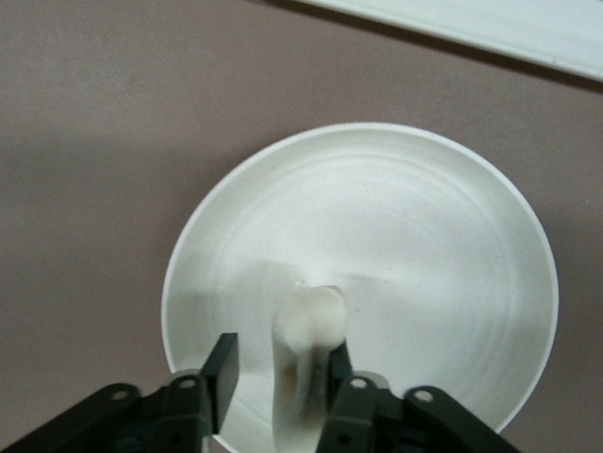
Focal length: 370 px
Quick one: depth of the pale bun seen at (310, 326) (inches)? Round it. Just the number. -> 5
Tell me how far into the scene the plate seen at (424, 245) sits, measured from the camera. Answer in inches. Round it. Just the number. -> 8
depth check: the surface at (79, 201) vs the surface at (337, 417), which is farther -> surface at (79, 201)
What's the distance from my viewpoint to the surface at (32, 43) (inches)? Round it. Just the number. -> 7
Depth estimate for the surface at (199, 72), please. Answer in inches. Round it. Just the number. -> 7
Estimate how far from the lens the surface at (181, 165) is. Answer in inches. Round it. Just the number. -> 7
